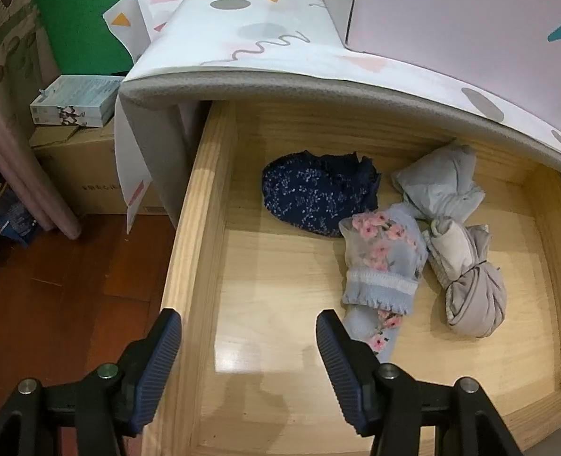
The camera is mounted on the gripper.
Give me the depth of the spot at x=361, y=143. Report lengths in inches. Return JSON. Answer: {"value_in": 11.3}
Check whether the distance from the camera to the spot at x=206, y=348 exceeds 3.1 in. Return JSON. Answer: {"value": true}
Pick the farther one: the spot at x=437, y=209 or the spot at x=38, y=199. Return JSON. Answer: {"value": "spot at x=38, y=199"}
